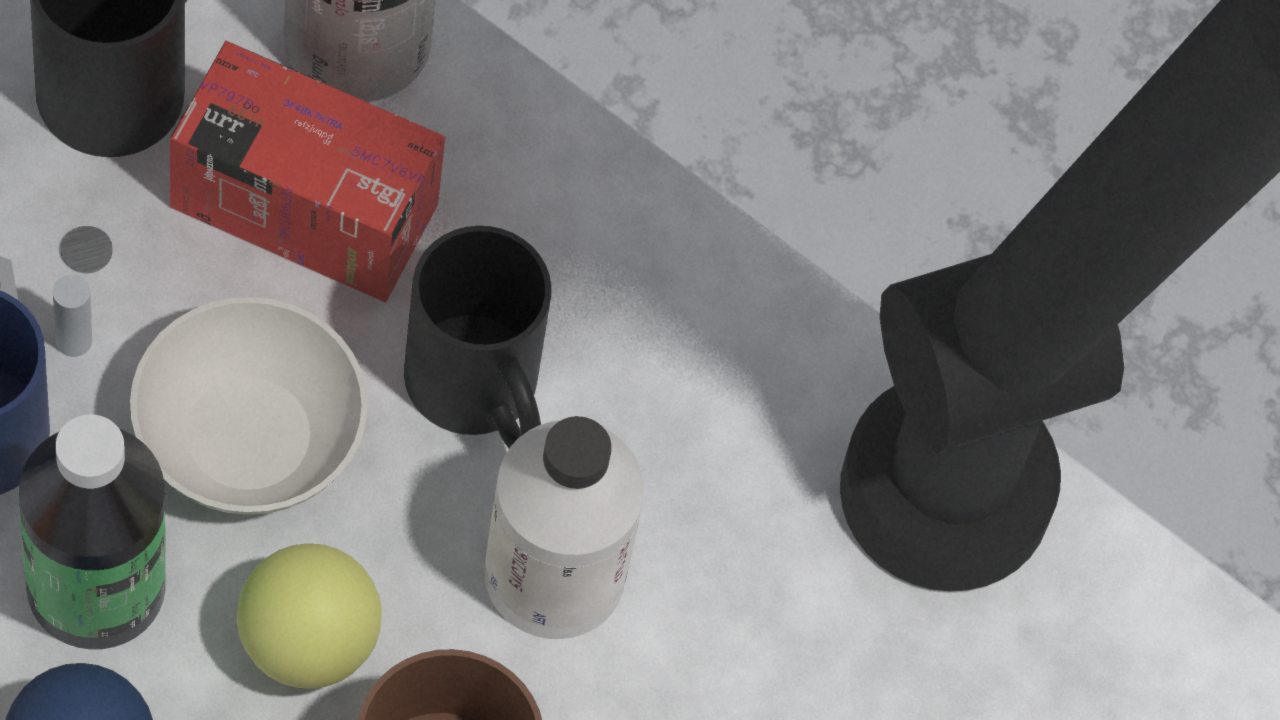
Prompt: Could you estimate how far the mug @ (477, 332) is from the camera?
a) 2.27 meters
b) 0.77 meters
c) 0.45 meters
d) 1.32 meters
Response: a) 2.27 meters

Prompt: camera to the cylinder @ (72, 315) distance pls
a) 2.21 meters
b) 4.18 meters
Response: a) 2.21 meters

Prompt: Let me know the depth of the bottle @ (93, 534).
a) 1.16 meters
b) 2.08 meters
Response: b) 2.08 meters

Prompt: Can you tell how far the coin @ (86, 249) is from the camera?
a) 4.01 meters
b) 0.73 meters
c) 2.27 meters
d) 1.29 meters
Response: c) 2.27 meters

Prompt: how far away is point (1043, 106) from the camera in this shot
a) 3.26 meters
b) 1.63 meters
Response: a) 3.26 meters

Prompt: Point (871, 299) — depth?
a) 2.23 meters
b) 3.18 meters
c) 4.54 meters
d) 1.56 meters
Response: b) 3.18 meters

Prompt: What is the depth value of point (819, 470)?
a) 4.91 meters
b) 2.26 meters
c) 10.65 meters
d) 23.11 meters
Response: b) 2.26 meters

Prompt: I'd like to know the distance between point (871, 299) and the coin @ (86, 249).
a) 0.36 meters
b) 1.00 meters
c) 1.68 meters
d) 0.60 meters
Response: b) 1.00 meters

